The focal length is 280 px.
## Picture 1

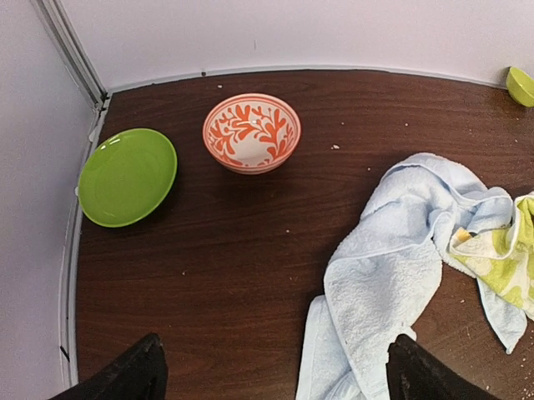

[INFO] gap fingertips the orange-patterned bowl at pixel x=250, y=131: 31 cm
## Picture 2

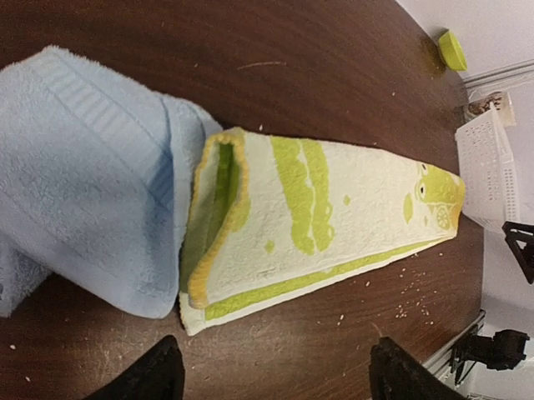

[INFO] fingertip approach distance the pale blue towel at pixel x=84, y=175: 4 cm
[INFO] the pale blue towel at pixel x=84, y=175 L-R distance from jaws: 9 cm left
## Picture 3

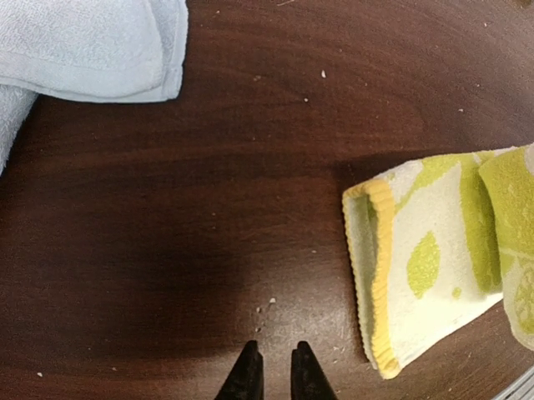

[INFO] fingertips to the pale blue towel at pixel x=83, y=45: 16 cm
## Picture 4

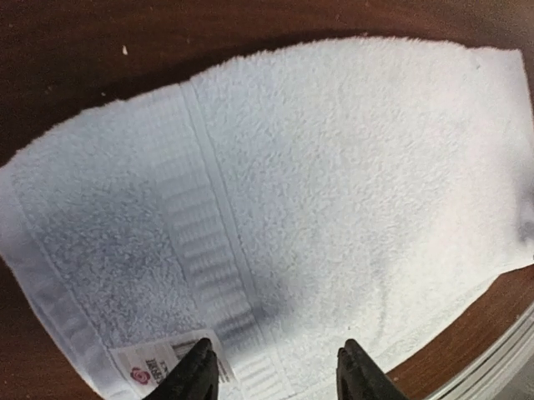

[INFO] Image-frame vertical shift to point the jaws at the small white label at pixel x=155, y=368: down
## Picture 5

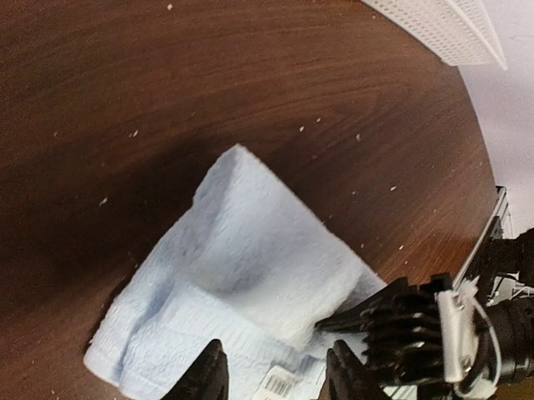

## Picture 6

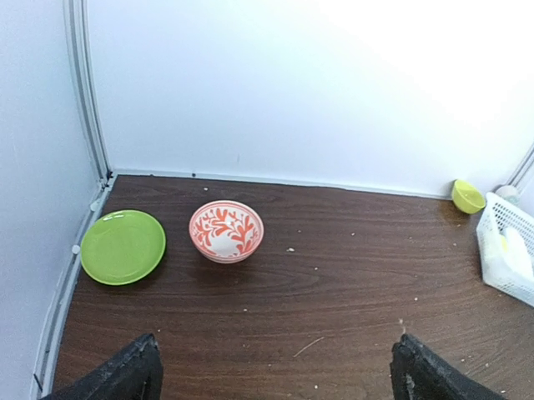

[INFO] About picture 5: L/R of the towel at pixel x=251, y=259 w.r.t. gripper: left
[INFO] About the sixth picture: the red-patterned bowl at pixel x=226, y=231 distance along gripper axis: 35 cm
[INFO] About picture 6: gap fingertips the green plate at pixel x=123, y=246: 42 cm
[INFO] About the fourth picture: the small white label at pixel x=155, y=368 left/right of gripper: left
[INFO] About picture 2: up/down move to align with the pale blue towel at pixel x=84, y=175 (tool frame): 6 cm up
